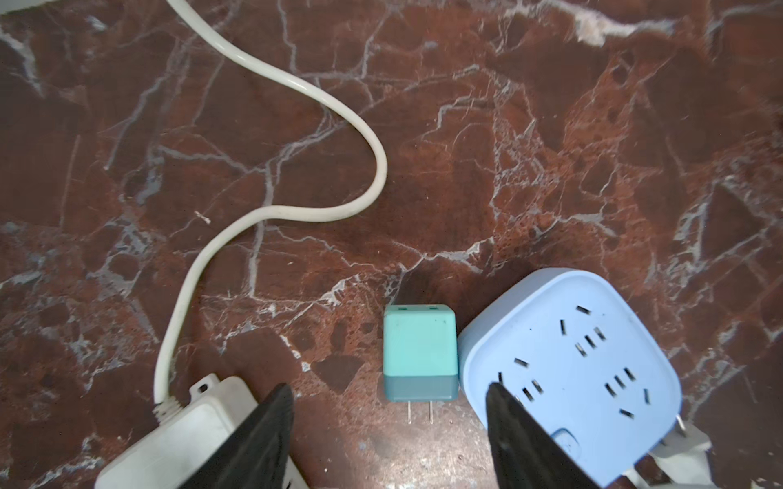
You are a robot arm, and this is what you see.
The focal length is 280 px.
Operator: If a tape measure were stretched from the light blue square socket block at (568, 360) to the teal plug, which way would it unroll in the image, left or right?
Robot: left
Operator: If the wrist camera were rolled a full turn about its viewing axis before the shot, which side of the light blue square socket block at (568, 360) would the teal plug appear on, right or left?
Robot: left
